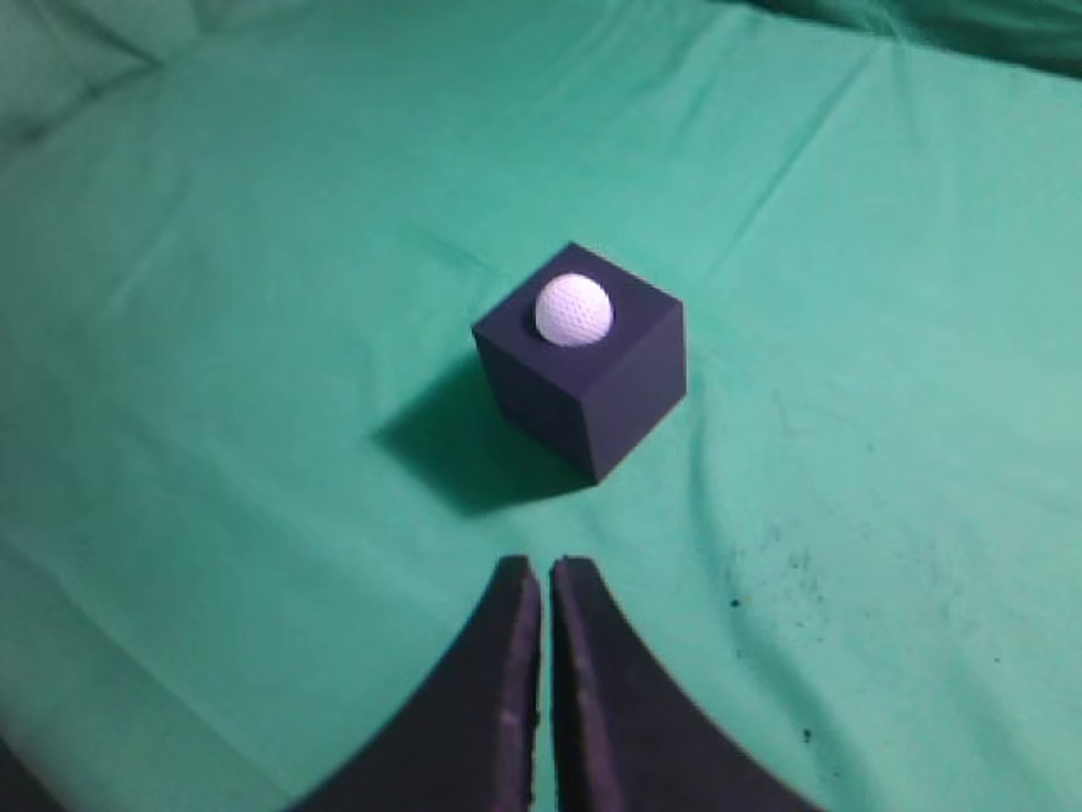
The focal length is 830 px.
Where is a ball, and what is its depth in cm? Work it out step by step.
Pixel: (573, 308)
Opposite edges: (535, 310), (612, 310)
Apparent span = 612 − 535 = 77 px
True span ≈ 3.9 cm
Depth = focal length × true span / apparent span = 830 × 3.9 / 77 = 42.0 cm
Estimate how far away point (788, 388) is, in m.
0.48
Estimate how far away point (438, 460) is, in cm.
48.6
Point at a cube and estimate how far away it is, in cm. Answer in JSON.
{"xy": [601, 381], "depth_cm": 40.0}
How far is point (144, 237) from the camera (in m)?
0.67
